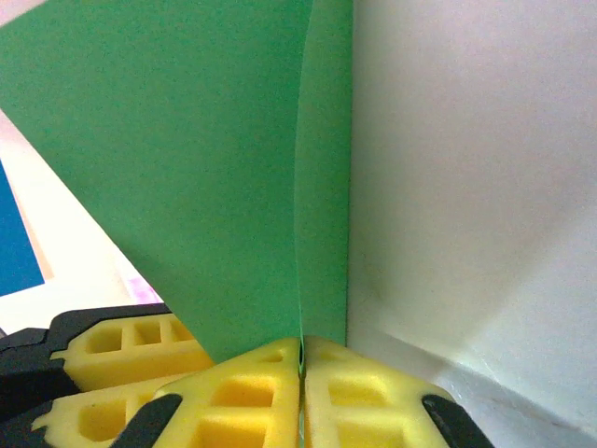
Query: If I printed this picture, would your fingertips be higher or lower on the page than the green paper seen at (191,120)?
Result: In the picture, the fingertips appear lower than the green paper seen at (191,120).
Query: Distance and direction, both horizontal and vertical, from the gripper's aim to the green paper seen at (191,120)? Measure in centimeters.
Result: Go 2.6 centimetres to the left and 5.5 centimetres up.
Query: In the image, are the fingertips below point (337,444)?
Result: No.
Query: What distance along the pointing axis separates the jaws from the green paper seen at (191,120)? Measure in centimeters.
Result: 1.9 centimetres ahead.
